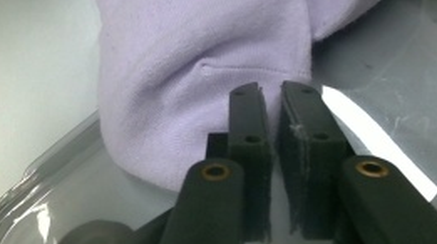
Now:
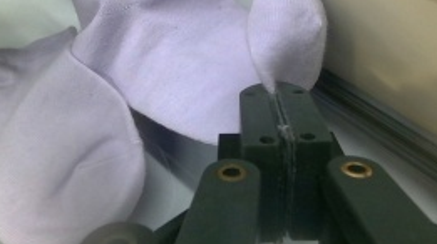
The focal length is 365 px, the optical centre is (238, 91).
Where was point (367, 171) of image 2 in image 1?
on the gripper
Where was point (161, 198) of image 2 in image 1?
hidden
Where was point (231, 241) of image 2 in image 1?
on the gripper
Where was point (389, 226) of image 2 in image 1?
on the gripper
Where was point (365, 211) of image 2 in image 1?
on the gripper
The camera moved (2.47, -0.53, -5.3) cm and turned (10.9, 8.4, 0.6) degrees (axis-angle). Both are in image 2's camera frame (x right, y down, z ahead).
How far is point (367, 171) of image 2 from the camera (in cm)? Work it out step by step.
Same point in image 1: it moves with the camera, so can't triangulate
Depth by eye: about 6.8 cm
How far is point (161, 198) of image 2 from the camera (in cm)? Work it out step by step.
Same point in image 1: hidden, so can't triangulate
Depth by eye: about 16.1 cm
